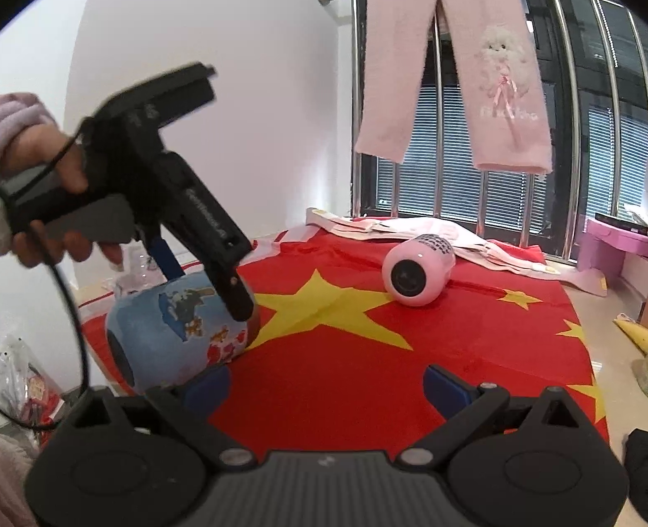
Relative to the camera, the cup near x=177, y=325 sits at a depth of 18.3cm.
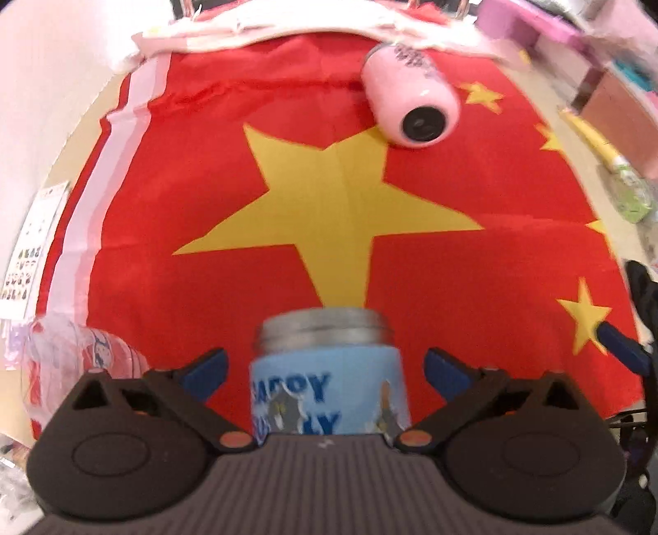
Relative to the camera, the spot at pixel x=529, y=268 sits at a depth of 23.3cm.
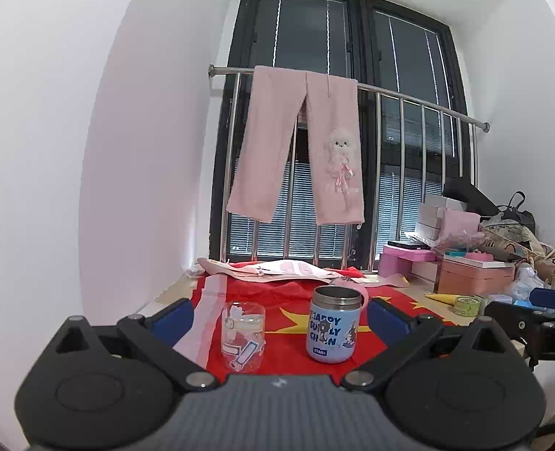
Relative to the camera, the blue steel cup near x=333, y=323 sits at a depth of 38.0cm.
